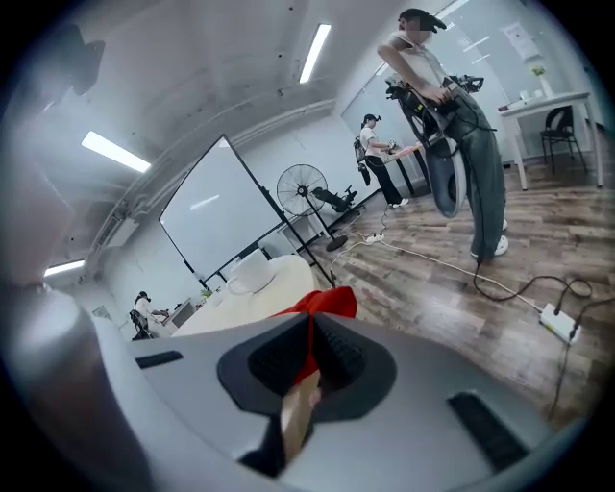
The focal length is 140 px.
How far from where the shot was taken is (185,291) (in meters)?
2.642

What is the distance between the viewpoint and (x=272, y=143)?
297.7 cm

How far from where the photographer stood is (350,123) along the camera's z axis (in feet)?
10.133

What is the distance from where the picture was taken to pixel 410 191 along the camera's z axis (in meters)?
2.254

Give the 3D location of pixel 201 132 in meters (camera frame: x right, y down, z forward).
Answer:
(-2.480, -2.444, 2.261)

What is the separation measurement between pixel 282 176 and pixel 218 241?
1.353 meters

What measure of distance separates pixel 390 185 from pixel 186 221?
2831 millimetres

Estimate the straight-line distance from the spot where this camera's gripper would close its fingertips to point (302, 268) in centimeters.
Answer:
21.5

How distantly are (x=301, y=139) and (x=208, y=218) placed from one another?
3.138 meters

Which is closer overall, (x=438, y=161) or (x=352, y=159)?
(x=438, y=161)

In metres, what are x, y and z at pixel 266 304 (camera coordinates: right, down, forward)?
(-0.092, 0.124, 0.268)

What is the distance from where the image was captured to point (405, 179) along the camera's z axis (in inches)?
86.30

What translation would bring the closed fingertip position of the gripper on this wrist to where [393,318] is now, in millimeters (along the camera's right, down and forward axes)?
(520, 436, 685)

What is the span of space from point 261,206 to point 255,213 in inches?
3.43

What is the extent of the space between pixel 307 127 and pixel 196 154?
2.710 metres

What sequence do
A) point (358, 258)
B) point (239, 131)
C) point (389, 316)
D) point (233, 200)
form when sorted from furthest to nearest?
point (239, 131) > point (358, 258) > point (233, 200) > point (389, 316)

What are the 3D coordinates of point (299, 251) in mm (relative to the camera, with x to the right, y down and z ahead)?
(-321, 216, 3366)

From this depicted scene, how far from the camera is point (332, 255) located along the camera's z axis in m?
2.172

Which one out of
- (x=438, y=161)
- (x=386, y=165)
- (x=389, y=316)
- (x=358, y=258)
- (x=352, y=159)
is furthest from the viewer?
(x=352, y=159)

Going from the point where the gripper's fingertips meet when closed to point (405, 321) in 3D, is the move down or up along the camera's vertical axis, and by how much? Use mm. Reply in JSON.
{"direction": "down", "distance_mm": 427}

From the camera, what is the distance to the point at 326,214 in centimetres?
349.7

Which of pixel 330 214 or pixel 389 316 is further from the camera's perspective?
pixel 330 214

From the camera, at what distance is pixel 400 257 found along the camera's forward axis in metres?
1.234

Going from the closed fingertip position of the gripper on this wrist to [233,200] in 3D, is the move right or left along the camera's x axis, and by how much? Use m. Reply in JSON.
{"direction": "left", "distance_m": 0.650}

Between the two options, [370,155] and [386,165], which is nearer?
[370,155]

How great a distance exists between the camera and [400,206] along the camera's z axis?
2.190m

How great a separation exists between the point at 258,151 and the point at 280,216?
9.206 feet
